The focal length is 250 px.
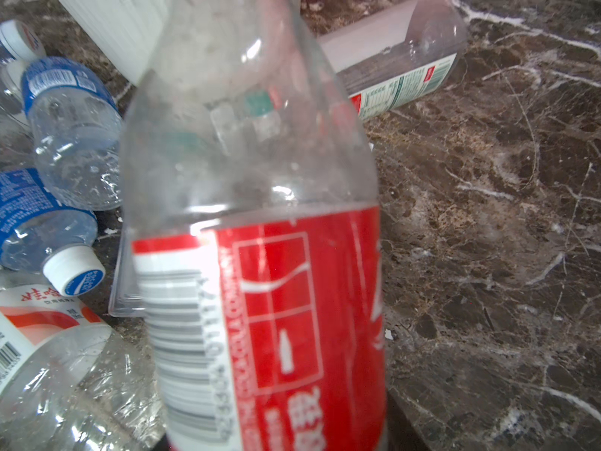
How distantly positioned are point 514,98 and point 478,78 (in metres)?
0.037

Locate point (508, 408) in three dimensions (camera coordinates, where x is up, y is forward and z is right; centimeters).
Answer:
(-12.4, 18.6, 15.0)

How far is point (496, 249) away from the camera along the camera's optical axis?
21.9 cm

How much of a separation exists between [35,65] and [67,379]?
0.224m

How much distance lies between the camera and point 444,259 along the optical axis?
21.6 cm

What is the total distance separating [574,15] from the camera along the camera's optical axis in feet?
0.943

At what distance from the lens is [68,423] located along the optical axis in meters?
0.140

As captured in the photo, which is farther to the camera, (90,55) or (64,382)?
(90,55)

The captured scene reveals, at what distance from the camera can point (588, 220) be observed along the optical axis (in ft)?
0.742

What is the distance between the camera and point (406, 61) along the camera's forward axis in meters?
0.202

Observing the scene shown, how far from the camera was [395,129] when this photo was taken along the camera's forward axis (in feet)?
0.824

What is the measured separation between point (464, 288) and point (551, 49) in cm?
25.7

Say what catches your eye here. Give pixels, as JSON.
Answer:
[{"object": "red-labelled bottle", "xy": [263, 273]}]

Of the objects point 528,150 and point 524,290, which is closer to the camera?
point 524,290

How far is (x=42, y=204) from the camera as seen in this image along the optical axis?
0.551 ft

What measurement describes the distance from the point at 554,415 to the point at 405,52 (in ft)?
0.894

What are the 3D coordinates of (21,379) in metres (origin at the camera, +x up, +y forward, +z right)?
(-0.081, 0.132, -0.157)

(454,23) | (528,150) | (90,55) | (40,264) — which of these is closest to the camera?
(40,264)
